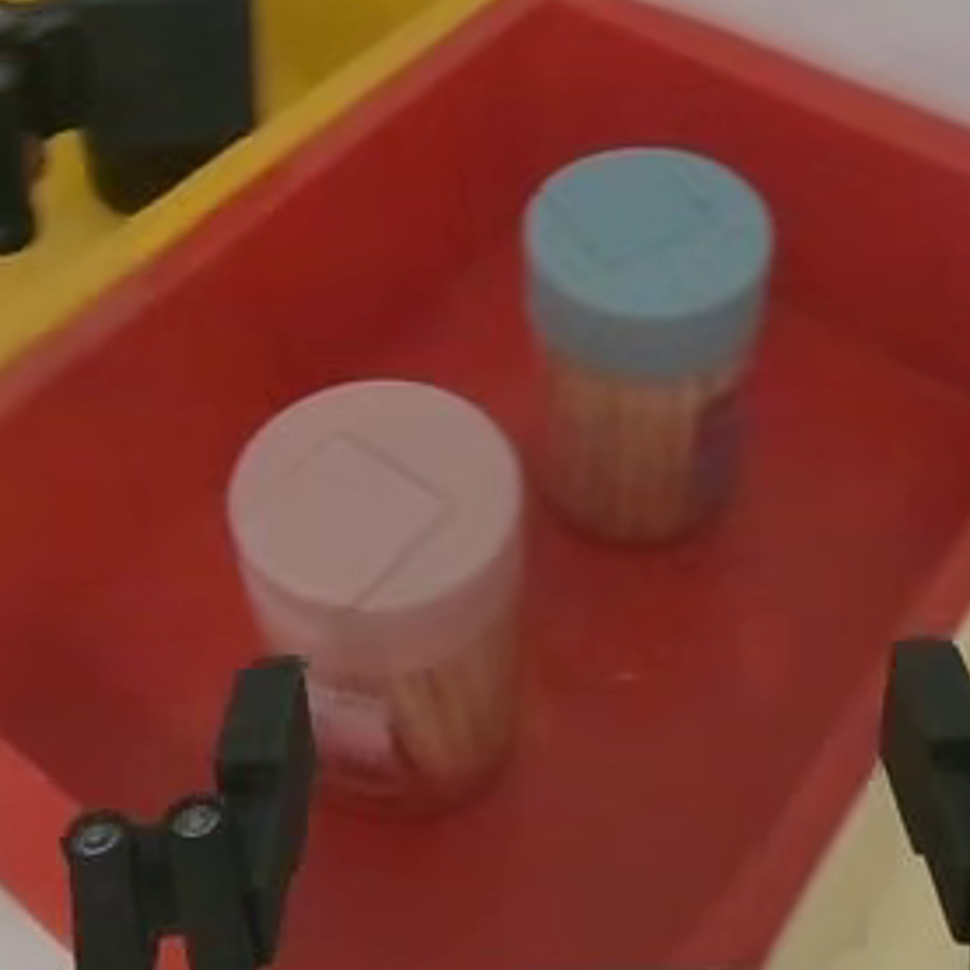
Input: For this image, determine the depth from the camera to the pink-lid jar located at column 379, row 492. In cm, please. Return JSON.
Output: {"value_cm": 23.5}
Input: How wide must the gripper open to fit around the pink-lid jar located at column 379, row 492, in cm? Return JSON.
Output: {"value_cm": 4.6}
